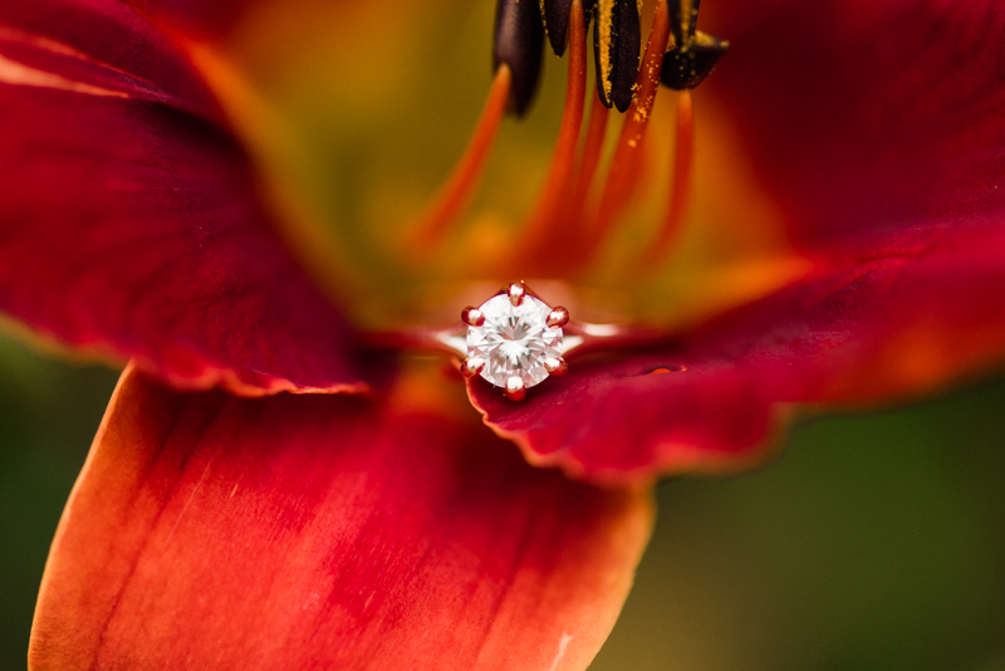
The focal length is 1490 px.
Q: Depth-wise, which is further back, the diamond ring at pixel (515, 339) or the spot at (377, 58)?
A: The spot at (377, 58)
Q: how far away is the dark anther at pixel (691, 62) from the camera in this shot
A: 9.8 cm
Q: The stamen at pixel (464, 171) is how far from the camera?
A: 10.6 cm
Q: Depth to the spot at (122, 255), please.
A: 8.6 cm
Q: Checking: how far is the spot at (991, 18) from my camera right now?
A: 9.8 cm
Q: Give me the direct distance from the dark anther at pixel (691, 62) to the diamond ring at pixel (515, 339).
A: 2.2 cm
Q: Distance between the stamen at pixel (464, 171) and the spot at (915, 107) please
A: 3.2 cm
